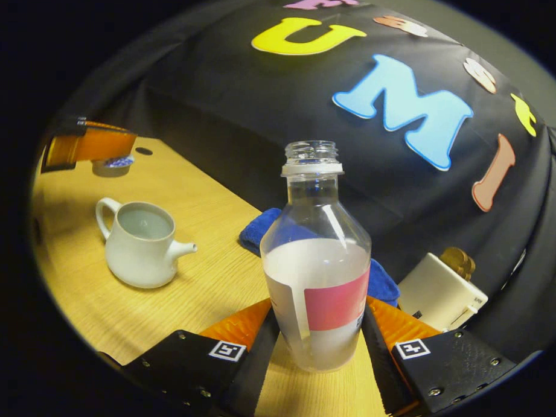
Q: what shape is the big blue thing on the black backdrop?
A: it's shaped like the letter m.
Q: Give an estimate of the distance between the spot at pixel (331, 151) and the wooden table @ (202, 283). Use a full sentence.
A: The straight-line distance between the spot at pixel (331, 151) and the wooden table @ (202, 283) is 8.4 inches.
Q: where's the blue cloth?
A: it's on the table behind the bottle.
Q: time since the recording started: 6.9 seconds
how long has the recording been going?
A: 6.9 seconds
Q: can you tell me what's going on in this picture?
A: a gripper is around a clear plastic bottle with a pink and white label at a wooden table, with a pale teapot, a blue cloth, a white toaster and colorful letters on a black backdrop.
